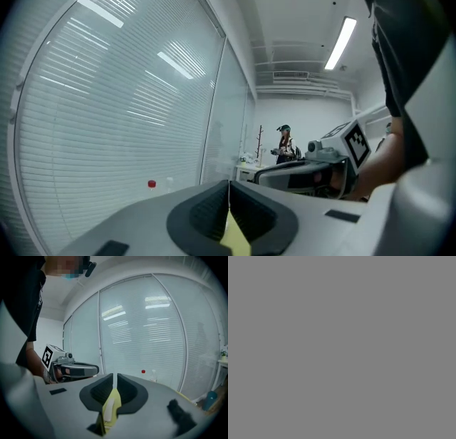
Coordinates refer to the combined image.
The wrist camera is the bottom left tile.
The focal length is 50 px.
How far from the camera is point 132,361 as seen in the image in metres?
0.624

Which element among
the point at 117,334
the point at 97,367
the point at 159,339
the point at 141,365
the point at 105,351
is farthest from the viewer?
the point at 105,351

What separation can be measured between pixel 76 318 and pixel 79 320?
0.218 metres

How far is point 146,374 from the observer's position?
54.3cm

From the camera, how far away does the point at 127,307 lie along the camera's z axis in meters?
0.615

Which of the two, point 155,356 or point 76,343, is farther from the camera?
point 76,343

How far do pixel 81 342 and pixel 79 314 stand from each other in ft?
2.429

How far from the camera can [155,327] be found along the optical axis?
489 mm

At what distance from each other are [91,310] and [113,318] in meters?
0.577

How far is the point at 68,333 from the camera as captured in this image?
1.395 metres

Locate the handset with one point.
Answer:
(109, 407)

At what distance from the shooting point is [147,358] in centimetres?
54.7

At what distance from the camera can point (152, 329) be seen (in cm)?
50.4

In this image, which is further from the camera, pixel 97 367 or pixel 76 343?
pixel 76 343

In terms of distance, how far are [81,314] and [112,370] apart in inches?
53.57

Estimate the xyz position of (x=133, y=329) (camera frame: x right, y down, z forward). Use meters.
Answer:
(0.220, -0.204, 0.603)

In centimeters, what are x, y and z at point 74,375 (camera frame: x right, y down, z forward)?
(-9.7, 6.8, 10.3)

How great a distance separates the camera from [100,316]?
79.7 cm
